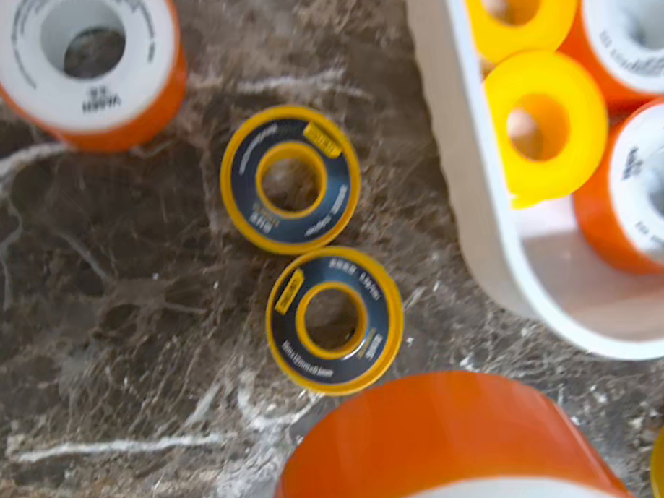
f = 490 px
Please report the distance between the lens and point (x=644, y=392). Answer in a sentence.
From where the picture was taken, point (x=644, y=392) is about 9.1 in away.
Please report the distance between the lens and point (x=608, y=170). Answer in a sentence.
From where the picture was taken, point (x=608, y=170) is about 8.1 in away.
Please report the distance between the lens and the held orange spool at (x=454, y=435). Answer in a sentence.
From where the picture was taken, the held orange spool at (x=454, y=435) is about 3.0 in away.
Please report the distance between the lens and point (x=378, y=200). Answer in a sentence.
From where the picture was taken, point (x=378, y=200) is about 8.7 in away.
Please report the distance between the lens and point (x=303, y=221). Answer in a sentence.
From where the picture was taken, point (x=303, y=221) is about 7.8 in away.
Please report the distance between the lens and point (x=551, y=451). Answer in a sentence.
From where the picture was taken, point (x=551, y=451) is about 2.9 in away.
